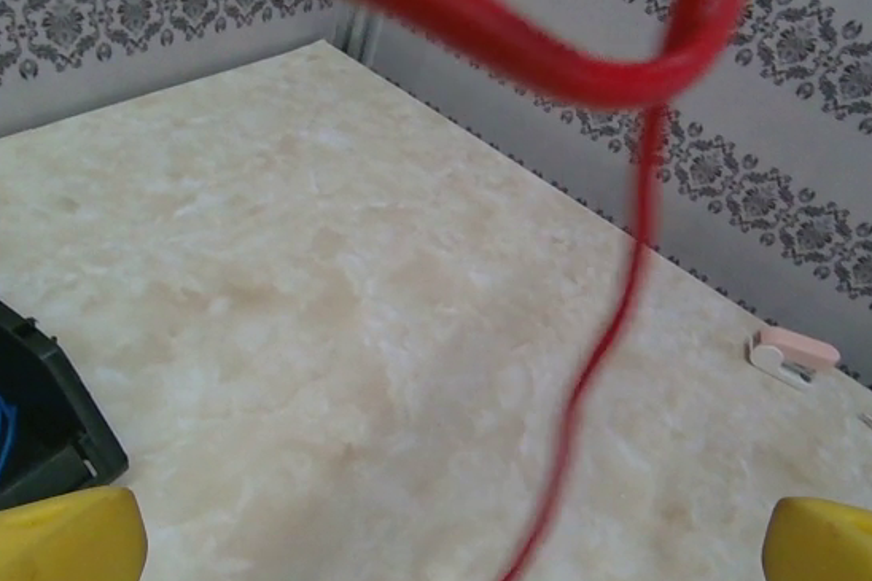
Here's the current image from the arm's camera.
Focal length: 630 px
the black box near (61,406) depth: 11 inches
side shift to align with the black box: 7 inches left
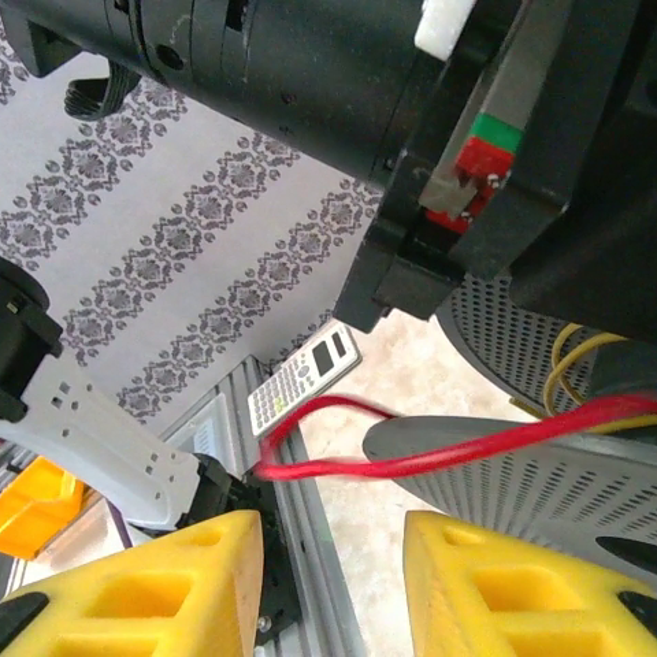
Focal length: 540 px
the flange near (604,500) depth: 4 inches
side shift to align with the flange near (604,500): 2 inches right
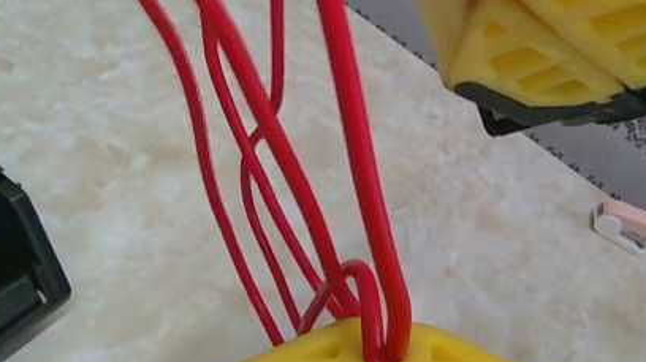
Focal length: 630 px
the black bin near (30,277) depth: 13 inches
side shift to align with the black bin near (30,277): 7 inches left
